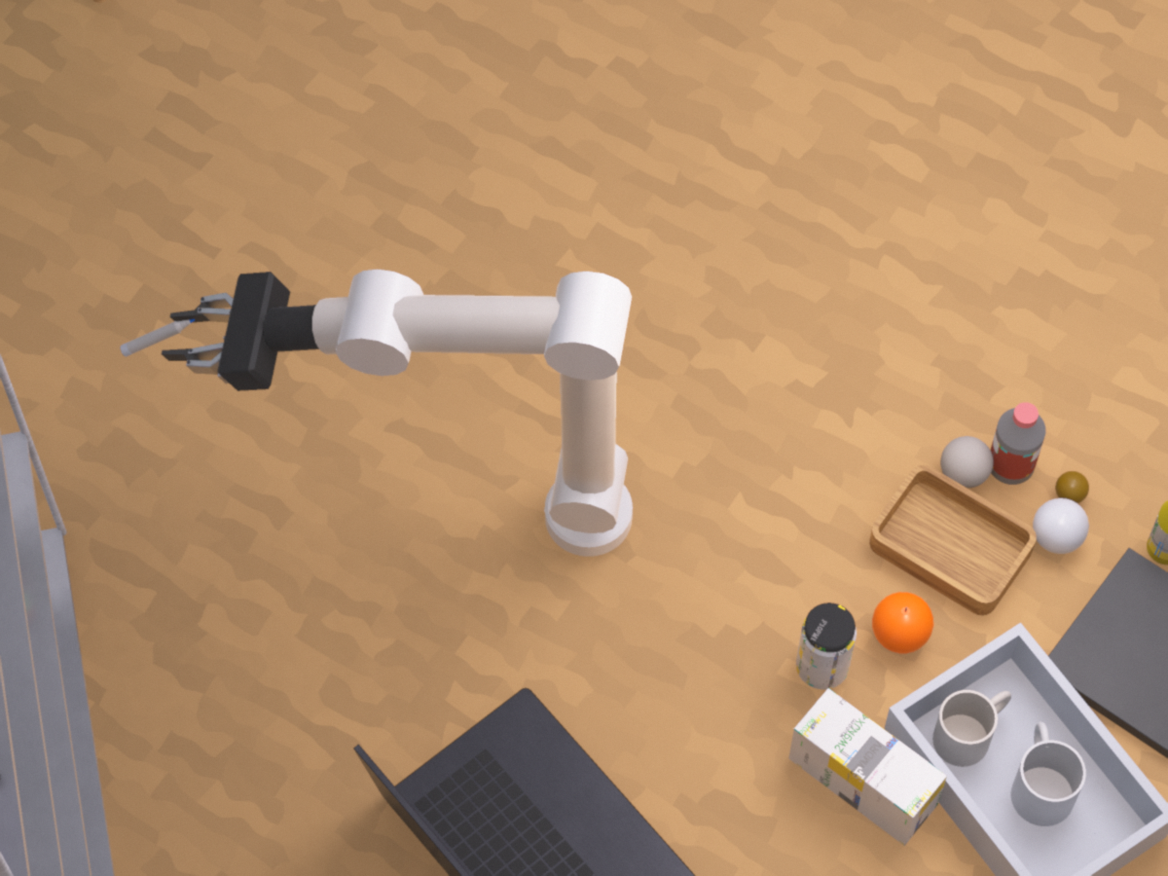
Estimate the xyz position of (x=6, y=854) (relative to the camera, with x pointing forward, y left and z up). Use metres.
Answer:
(2.559, 0.522, -0.376)

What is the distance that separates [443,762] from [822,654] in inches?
18.85

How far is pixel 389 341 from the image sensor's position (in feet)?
10.459

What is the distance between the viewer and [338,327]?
10.581 feet

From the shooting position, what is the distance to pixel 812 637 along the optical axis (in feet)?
11.130

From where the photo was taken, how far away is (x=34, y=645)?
126.89 inches

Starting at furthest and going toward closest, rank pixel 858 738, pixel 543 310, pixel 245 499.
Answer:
pixel 245 499 > pixel 858 738 > pixel 543 310

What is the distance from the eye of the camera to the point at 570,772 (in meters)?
3.436

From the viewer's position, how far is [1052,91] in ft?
12.828

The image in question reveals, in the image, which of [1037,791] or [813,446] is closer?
[1037,791]

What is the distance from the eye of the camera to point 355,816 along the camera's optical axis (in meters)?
3.422

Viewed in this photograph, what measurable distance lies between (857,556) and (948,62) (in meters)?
0.773

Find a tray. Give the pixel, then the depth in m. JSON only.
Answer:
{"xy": [952, 539], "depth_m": 3.590}

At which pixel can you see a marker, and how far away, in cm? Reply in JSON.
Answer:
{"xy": [154, 337], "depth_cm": 335.7}

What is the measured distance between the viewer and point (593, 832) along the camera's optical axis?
3400mm

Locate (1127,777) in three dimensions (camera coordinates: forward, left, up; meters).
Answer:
(3.385, -0.650, -0.405)

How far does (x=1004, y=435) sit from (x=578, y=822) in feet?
2.369

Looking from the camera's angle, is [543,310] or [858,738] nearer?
[543,310]

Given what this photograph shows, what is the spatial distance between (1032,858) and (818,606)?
1.297 ft
